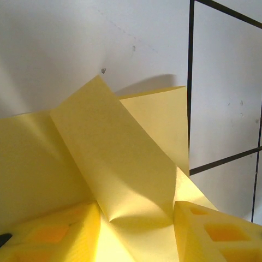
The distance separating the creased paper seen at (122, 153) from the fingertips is 3 centimetres.
